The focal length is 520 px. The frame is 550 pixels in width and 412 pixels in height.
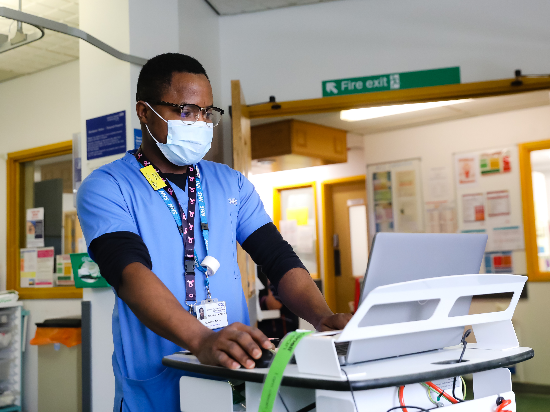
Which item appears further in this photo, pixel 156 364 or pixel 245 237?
pixel 245 237

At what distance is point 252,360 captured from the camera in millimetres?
761

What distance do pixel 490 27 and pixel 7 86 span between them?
13.5ft

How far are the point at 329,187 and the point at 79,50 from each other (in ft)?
16.1

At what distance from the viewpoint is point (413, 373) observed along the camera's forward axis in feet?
2.31

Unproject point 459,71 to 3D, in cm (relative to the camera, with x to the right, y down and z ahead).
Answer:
(119, -87, 336)

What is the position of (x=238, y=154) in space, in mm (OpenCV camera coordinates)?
(-213, -305, 3054)

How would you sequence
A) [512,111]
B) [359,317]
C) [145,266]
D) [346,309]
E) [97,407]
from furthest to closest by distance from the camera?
[346,309] > [512,111] > [97,407] > [145,266] > [359,317]

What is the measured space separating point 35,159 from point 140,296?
416 centimetres

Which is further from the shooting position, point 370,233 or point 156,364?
point 370,233

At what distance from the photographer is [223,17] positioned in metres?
3.82

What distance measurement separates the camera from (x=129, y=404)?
1.11m

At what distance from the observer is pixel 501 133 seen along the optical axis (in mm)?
5497

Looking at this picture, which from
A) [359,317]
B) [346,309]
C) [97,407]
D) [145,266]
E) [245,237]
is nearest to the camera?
[359,317]

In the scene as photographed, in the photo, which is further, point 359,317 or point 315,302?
point 315,302

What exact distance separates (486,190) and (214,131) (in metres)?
3.25

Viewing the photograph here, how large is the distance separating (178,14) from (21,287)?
2.85 meters

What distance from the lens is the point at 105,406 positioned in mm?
2763

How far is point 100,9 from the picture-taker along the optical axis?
298 centimetres

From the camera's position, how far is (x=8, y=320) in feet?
14.1

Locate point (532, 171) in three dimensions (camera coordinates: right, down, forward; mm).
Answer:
(2633, -352, 5337)

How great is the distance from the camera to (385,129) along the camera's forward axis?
20.5ft

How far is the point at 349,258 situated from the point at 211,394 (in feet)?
21.7
